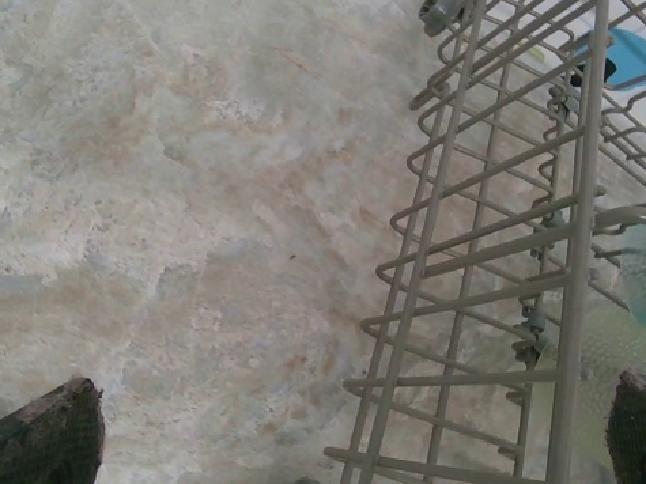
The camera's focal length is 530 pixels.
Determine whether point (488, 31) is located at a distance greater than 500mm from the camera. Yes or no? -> no
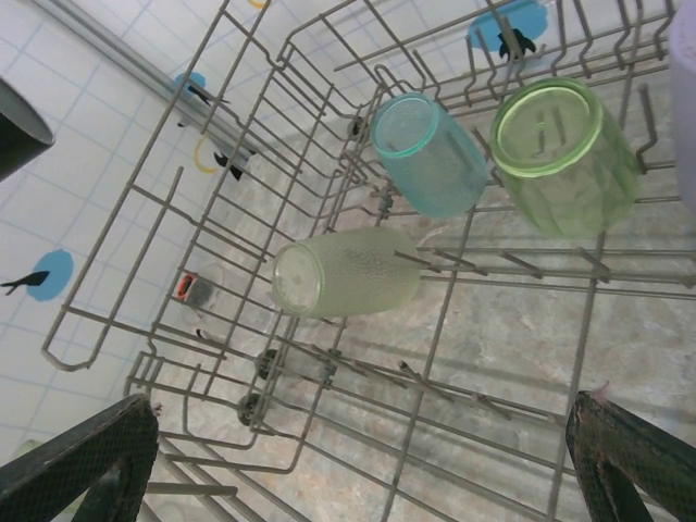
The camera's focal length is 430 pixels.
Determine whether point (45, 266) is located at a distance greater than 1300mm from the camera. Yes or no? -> no
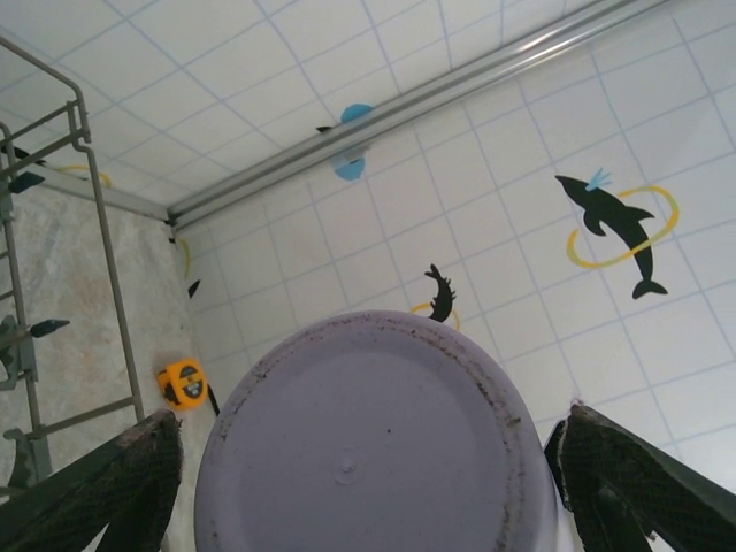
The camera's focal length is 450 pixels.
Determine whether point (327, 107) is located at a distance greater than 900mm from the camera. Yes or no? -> no
